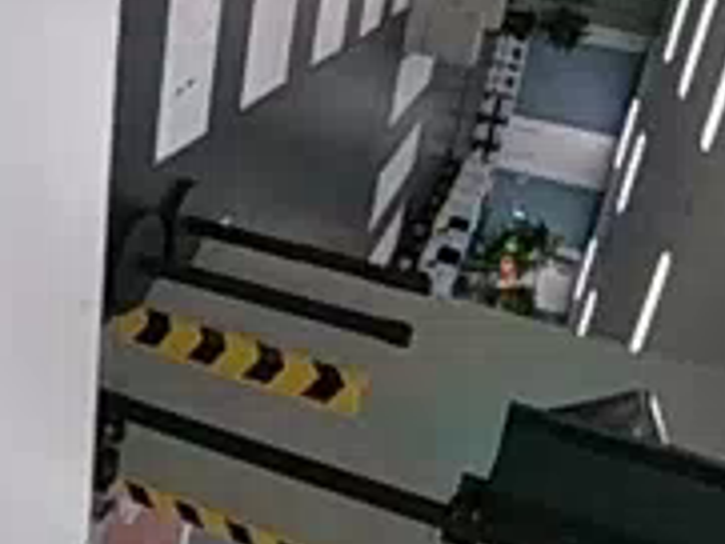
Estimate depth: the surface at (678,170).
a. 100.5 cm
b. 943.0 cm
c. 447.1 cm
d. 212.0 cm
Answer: b
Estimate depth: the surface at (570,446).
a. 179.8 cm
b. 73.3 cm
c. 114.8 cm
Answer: a
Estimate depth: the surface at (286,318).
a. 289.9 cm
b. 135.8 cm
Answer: a
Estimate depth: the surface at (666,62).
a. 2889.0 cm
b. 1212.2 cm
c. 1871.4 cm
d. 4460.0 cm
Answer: b
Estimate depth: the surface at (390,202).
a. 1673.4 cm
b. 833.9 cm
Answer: b
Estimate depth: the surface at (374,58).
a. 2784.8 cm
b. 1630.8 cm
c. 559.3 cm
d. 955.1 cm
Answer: c
